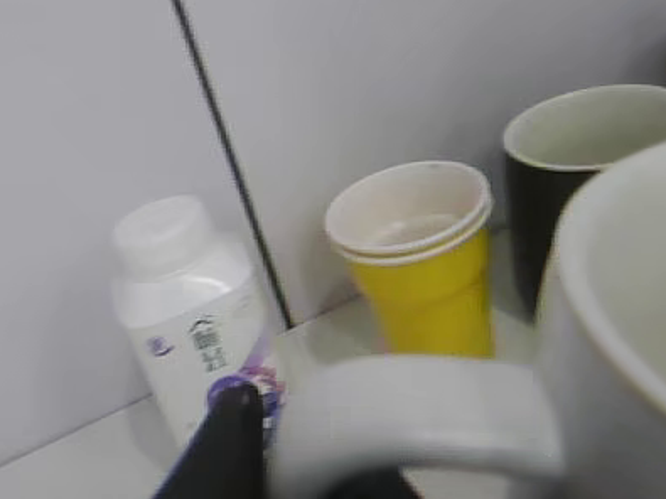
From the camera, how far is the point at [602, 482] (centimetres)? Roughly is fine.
~9 cm

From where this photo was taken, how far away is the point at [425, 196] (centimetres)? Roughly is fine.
~39 cm

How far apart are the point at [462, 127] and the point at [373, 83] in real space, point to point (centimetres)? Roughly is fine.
~6 cm

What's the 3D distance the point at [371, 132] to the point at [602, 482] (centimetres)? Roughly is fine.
~36 cm

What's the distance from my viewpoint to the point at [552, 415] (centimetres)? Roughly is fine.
~10 cm

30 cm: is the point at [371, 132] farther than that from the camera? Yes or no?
Yes

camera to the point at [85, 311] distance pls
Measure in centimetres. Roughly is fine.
~41 cm

